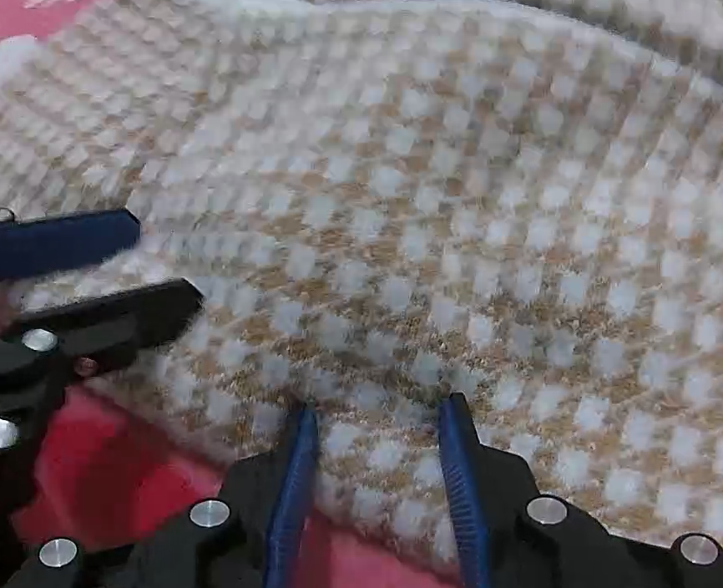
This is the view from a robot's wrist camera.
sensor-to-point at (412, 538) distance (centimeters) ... 10.2
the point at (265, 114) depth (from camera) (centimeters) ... 16.7
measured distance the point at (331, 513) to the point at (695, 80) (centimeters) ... 17.3
